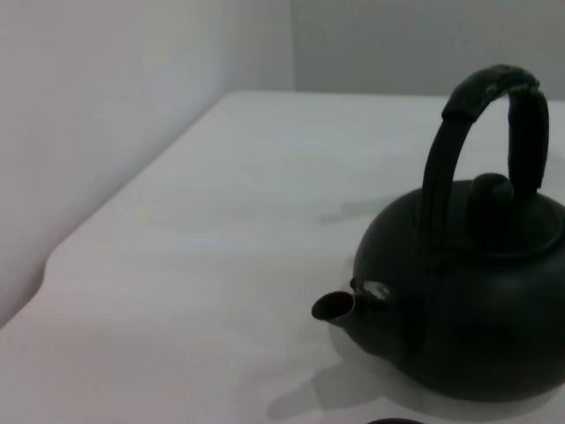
### Do you think point (485, 15) or the teapot at (469, 309) is closer to the camera?
The teapot at (469, 309)

### Do you think point (481, 85) or point (224, 283) is closer to the camera?
Point (481, 85)

### Do you think point (364, 97) or point (403, 79) is closer to the camera?
Point (364, 97)

### Do you think point (304, 241) or point (112, 30) is closer to the camera?
Point (304, 241)

